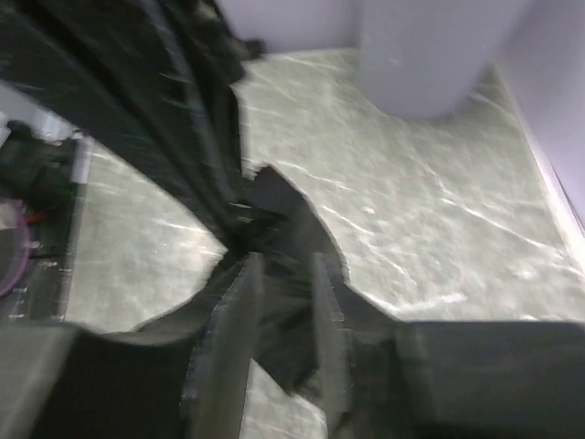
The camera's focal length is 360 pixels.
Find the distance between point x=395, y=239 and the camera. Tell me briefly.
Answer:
I'd estimate 51.2 cm.
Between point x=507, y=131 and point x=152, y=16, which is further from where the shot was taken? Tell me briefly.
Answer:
Point x=507, y=131 lies farther out.
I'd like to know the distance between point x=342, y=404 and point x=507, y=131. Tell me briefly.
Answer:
Somewhere around 64.3 cm.
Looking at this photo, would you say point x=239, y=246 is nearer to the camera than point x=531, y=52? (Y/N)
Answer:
Y.
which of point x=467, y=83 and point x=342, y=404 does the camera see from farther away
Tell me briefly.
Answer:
That would be point x=467, y=83.
